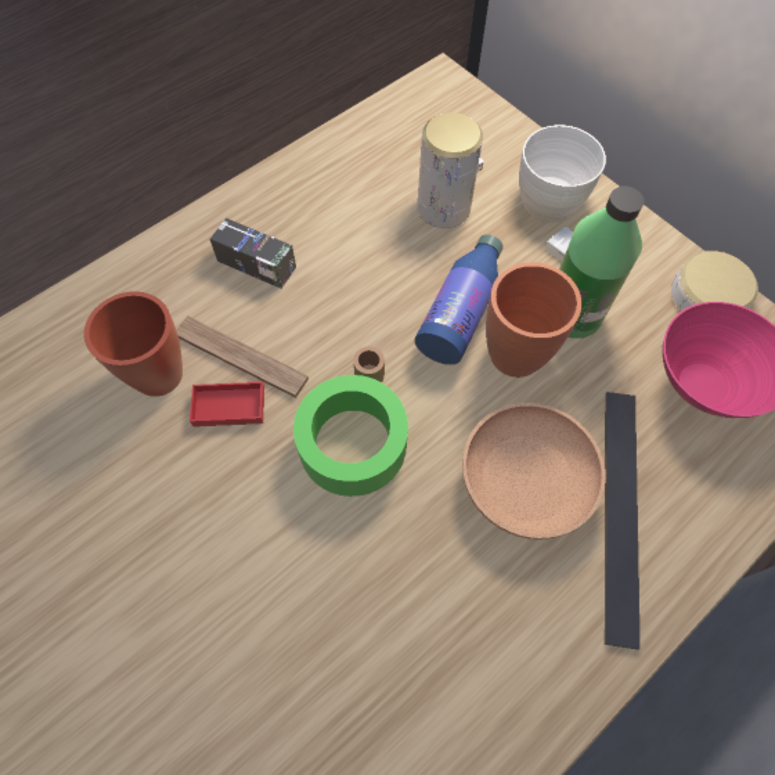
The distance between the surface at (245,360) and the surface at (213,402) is 5.6 cm.
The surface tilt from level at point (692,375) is 0 deg.
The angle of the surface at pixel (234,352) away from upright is 90 deg.
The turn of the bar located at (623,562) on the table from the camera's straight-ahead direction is 8 deg.
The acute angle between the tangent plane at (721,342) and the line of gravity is 37 deg.
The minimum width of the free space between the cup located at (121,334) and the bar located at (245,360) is 1.9 cm.
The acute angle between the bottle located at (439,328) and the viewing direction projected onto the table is 25 deg.
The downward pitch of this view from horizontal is 64 deg.
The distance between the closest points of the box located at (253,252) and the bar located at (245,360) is 8.2 cm.
